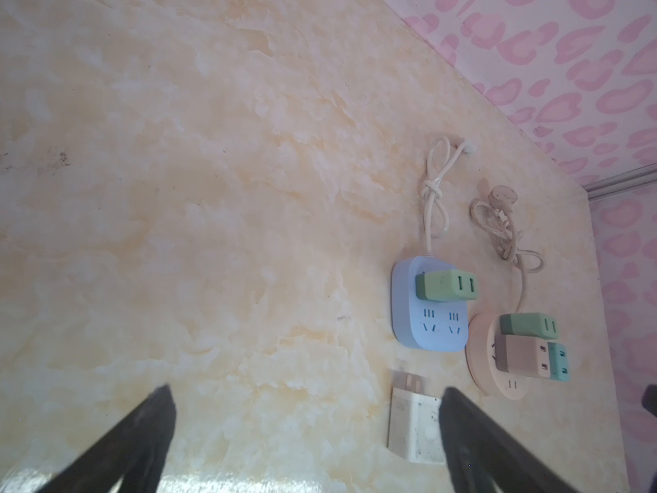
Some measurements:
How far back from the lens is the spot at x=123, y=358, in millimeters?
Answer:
184 mm, roughly.
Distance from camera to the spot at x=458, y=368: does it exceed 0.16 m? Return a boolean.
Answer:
True
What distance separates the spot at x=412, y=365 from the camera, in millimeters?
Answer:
Roughly 331 mm.
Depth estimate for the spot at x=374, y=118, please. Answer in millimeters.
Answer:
About 384 mm from the camera.
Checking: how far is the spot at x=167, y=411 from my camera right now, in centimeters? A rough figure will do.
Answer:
8 cm, roughly.
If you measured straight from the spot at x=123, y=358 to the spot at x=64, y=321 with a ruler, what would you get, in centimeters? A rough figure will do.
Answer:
Roughly 4 cm.
